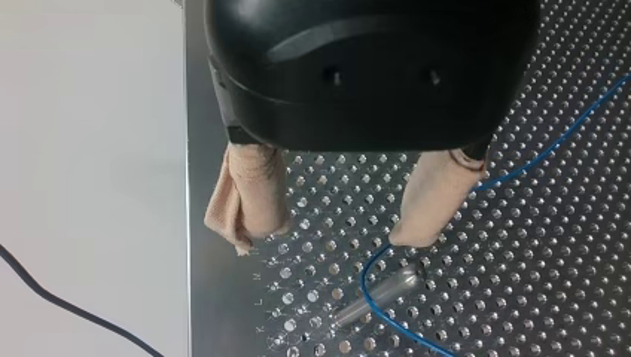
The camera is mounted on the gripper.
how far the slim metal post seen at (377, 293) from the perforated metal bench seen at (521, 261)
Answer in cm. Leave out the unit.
21.6

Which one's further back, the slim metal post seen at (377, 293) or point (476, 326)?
point (476, 326)

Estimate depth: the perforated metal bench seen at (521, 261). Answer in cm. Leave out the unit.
40.4

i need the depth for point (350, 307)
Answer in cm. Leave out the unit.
30.2

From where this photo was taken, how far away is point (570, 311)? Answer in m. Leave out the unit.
0.395

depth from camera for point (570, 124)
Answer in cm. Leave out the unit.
48.0

